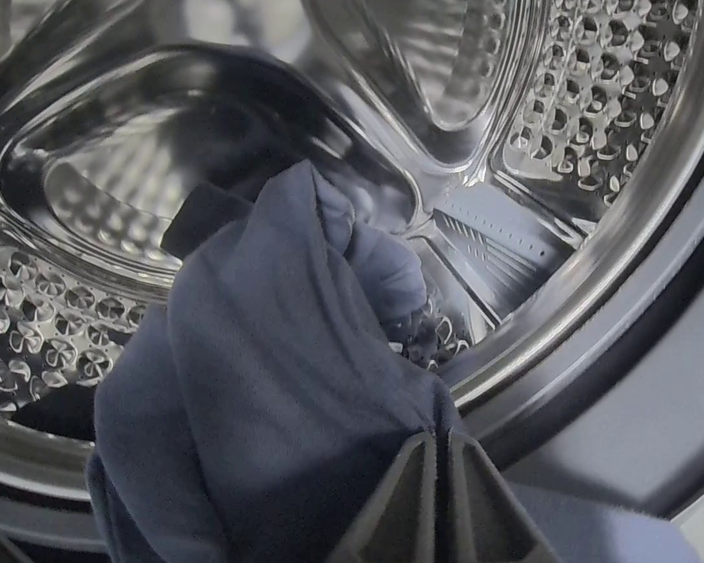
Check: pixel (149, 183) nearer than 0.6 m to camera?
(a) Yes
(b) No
a
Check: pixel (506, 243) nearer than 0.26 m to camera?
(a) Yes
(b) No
a
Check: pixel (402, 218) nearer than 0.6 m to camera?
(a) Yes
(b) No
a
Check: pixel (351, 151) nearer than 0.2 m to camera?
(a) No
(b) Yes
a
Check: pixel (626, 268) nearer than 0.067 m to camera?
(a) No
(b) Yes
a
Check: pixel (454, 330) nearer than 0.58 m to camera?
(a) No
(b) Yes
b
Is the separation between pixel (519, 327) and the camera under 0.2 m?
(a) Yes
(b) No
a
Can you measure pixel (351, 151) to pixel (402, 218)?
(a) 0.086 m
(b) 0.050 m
a
